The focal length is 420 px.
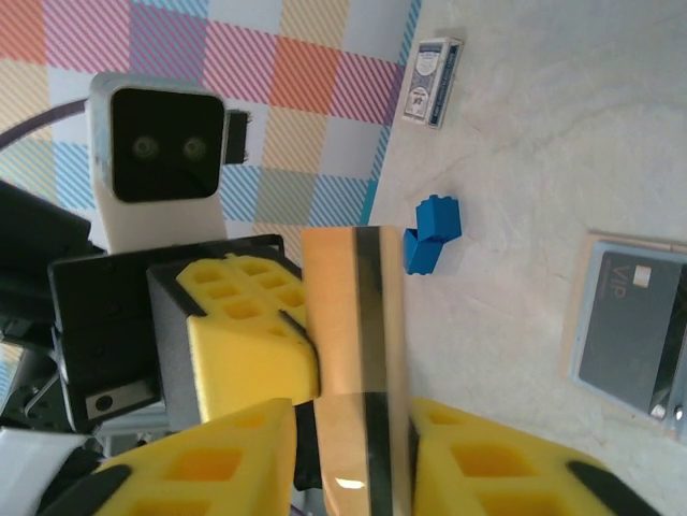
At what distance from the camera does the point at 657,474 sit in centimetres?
23.7

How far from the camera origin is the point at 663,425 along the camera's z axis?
0.747ft

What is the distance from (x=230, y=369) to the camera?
115mm

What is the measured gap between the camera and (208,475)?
0.072 m

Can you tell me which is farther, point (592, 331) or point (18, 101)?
point (18, 101)

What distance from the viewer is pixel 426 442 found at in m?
0.069

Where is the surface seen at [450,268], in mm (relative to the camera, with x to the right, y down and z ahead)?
(115, 9, 435)

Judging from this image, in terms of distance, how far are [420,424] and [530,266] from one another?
0.294m

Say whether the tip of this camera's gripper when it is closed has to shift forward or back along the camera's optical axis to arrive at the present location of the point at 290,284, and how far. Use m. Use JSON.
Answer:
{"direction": "forward", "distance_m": 0.055}

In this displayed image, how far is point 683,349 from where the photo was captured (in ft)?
0.721

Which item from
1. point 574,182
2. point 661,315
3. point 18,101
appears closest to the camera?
point 661,315

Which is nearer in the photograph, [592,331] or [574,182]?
[592,331]

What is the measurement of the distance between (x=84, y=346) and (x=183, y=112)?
0.300ft

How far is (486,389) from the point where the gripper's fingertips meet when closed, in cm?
32.1

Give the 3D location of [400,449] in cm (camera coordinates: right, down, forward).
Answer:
(1.1, 3.5, 7.6)

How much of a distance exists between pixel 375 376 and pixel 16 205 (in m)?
0.200

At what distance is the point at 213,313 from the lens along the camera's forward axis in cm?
12.2

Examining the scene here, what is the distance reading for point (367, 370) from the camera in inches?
3.08

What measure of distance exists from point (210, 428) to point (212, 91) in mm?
127

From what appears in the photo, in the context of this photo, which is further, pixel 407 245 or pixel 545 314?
pixel 407 245

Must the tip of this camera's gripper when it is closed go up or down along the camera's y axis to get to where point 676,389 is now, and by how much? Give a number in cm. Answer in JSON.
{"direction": "down", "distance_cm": 3.4}

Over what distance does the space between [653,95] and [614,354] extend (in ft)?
0.515

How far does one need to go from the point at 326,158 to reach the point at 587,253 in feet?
1.400

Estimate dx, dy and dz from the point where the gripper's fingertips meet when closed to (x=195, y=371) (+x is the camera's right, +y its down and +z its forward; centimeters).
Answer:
(-4.2, -0.4, 2.6)

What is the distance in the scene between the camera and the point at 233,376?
115mm

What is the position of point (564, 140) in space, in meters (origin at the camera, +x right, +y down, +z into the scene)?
(0.166, -0.088, 0.309)

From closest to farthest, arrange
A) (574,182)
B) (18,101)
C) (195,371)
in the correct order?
(195,371)
(574,182)
(18,101)
